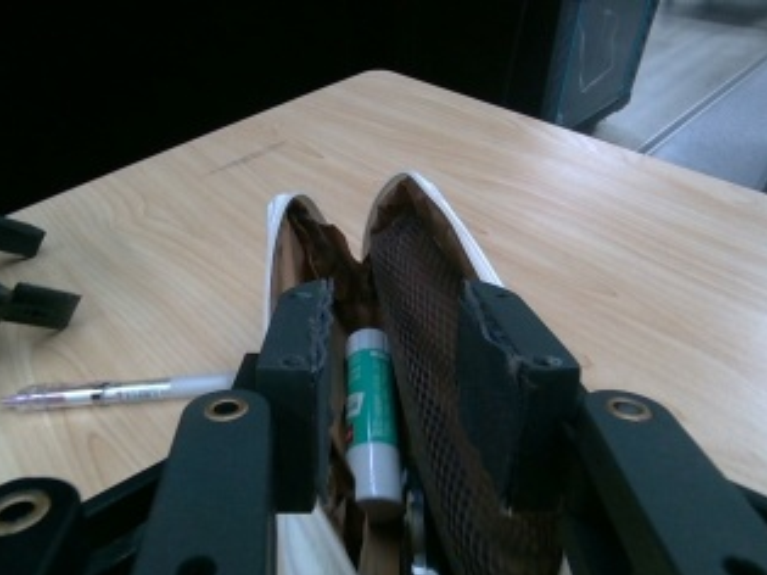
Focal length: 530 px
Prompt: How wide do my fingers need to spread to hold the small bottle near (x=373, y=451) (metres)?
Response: 0.022 m wide.

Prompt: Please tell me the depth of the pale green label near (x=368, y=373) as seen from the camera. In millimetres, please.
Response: The pale green label near (x=368, y=373) sits about 263 mm away.

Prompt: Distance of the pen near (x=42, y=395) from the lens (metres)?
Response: That's 0.290 m.

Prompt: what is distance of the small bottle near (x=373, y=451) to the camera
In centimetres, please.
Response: Maybe 23.1 cm.

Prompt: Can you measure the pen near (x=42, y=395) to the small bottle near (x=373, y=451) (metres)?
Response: 0.190 m

